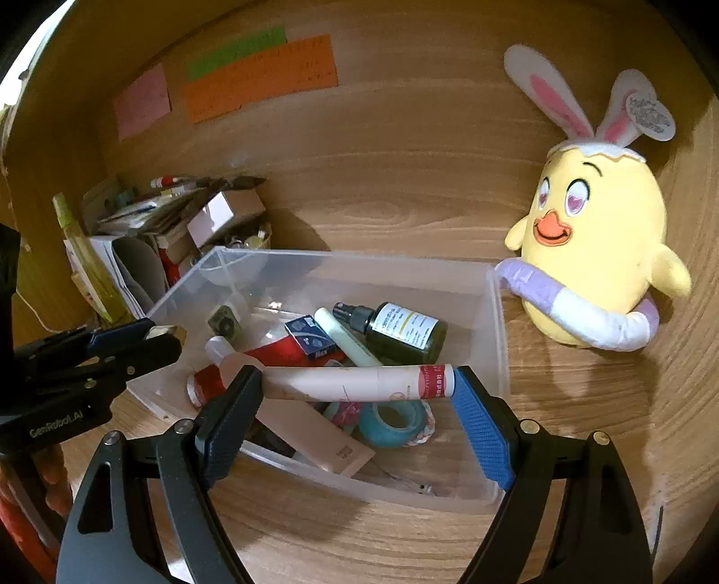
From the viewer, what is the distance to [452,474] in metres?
0.14

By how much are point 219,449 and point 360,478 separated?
120 millimetres

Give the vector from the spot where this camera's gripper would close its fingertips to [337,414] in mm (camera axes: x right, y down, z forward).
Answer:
(-12, 37, 37)

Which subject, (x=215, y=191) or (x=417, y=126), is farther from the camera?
(x=215, y=191)

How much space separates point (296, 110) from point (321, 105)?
0.03m

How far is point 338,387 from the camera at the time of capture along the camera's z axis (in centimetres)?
11.0

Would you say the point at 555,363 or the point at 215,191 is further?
the point at 215,191

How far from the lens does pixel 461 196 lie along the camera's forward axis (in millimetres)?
273

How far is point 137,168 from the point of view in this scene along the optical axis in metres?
0.32

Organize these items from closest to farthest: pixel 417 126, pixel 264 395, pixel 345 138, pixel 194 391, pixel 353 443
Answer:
pixel 264 395 < pixel 353 443 < pixel 194 391 < pixel 417 126 < pixel 345 138

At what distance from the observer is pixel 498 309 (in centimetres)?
15.3

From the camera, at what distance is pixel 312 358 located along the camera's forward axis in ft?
0.72

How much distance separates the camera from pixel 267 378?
0.368ft

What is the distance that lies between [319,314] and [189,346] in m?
0.13

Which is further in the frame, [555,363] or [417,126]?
[417,126]

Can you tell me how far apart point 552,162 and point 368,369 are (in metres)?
0.22

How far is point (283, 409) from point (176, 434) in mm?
89

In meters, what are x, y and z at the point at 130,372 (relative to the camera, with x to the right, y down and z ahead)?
(-0.120, 0.040, 0.110)

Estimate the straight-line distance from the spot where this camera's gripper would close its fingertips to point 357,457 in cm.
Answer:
5.7

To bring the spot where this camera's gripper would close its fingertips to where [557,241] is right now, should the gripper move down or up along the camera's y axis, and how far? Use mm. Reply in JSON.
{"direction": "up", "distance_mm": 78}

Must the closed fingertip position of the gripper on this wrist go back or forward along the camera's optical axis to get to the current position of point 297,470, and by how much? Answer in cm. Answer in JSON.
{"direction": "back", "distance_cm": 3.3}

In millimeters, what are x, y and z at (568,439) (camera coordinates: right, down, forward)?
(70, 46, 61)

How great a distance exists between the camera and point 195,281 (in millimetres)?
230

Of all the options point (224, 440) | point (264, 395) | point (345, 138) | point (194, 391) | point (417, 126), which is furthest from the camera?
point (345, 138)

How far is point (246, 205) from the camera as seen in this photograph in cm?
29.4

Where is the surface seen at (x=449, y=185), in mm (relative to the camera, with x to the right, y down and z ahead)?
(103, -122, 270)

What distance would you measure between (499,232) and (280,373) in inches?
11.28
